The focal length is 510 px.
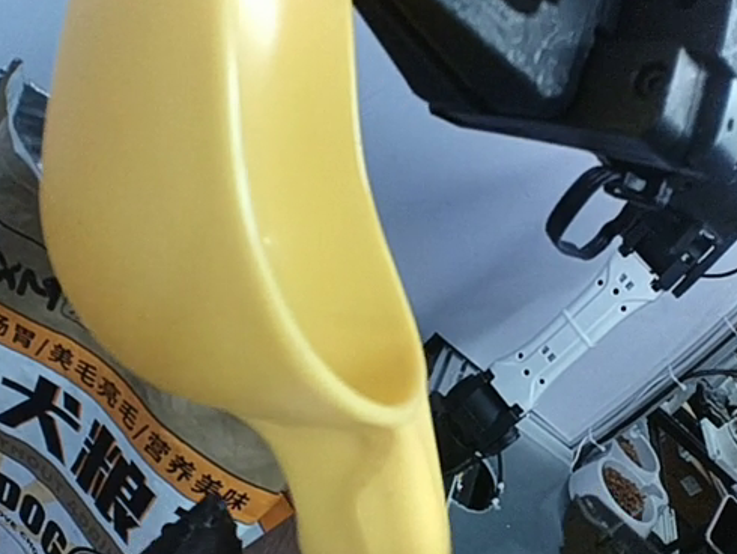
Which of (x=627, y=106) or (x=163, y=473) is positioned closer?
(x=627, y=106)

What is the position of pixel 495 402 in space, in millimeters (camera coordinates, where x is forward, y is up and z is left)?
(495, -129, -129)

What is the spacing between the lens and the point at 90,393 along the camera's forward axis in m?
0.181

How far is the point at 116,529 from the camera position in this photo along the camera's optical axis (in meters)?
0.183

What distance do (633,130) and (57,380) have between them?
0.699ft

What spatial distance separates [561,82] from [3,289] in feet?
0.632

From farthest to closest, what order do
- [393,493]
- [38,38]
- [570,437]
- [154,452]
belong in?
[570,437]
[38,38]
[154,452]
[393,493]

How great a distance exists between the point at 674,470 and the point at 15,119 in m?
1.357

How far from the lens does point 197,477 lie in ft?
0.572

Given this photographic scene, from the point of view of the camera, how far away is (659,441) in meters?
1.018

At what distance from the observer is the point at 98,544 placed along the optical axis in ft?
0.616

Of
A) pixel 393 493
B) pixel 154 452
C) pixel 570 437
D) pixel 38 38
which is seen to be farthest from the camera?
pixel 570 437

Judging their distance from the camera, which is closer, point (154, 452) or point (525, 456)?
point (154, 452)

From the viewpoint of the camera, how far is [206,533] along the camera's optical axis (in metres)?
0.083

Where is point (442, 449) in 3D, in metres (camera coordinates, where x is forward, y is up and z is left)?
(0.541, -0.193, -0.082)

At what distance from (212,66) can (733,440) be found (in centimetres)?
140.6

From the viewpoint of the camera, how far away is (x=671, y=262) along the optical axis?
0.413m

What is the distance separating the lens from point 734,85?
7.4 centimetres

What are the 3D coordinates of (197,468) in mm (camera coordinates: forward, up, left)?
(174, -72, 65)

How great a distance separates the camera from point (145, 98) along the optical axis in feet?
0.174

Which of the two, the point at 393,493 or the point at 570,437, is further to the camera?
the point at 570,437

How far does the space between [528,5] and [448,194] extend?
606 mm

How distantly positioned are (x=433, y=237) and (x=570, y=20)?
634mm
